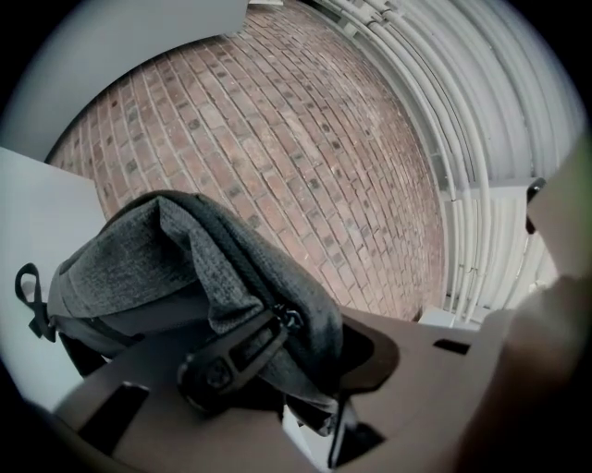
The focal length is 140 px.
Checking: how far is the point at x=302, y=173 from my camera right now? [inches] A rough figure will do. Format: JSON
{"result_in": 17}

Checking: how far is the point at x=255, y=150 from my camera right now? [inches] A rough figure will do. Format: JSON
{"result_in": 15}

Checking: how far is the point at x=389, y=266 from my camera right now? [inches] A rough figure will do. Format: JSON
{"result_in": 25}

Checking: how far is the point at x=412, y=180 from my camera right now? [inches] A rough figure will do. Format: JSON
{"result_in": 27}

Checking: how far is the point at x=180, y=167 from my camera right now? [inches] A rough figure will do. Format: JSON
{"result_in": 12}

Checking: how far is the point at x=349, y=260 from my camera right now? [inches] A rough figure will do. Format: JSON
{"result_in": 21}

